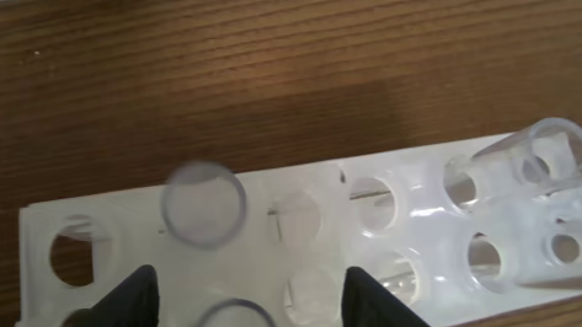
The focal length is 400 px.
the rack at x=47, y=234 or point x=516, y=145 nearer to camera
The rack at x=47, y=234.
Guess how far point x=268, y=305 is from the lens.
11.2 cm.
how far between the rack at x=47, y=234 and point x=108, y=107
11.4 cm.
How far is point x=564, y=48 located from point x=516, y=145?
19.4 cm.
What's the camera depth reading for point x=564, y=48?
28.6 cm.
